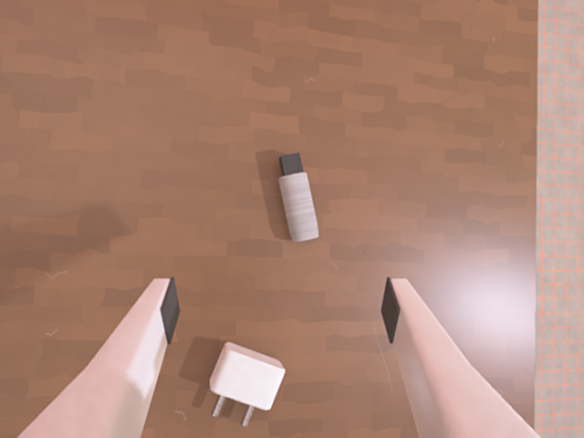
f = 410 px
Input: At what distance from the camera does the spot at (31, 328) appear in mm? Just the number.
Output: 233
Input: Tell me the distance from the viewpoint to the plug seen at (297, 199). [mm] Just the number.
Output: 251
Input: How much is the distance from the spot at (517, 331) to the plug seen at (297, 199) in mm? Just the number.
Output: 194
Input: Where along the depth axis is the spot at (181, 29), counting from the camera in mm? Just the number.
Output: 257
